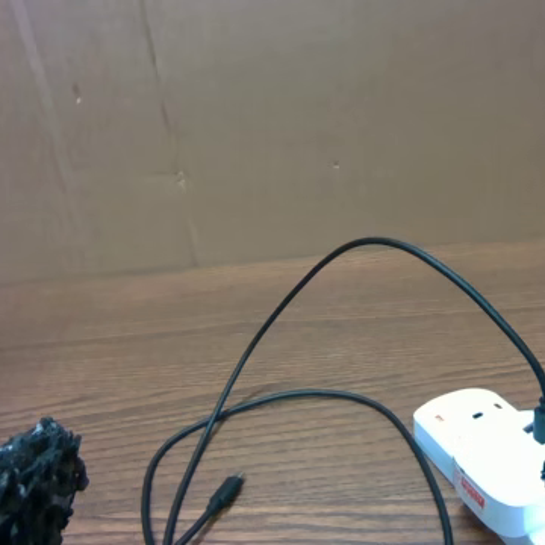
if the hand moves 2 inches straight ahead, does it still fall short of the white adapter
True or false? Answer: true
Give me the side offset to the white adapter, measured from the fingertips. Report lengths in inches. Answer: right by 3 inches
